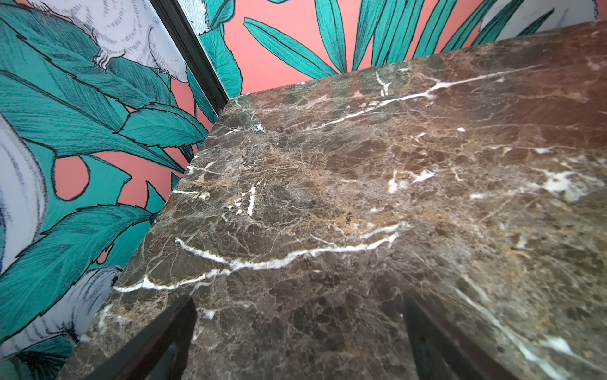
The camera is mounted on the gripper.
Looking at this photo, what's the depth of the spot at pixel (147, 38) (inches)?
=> 13.5 inches
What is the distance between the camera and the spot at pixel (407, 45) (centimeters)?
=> 35.7 centimeters
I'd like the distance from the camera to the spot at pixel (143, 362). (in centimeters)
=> 6.7 centimeters
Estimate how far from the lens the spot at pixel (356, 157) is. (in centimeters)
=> 24.0 centimeters
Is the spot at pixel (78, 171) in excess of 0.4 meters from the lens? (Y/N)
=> N
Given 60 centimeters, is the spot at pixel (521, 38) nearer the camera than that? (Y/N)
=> Y
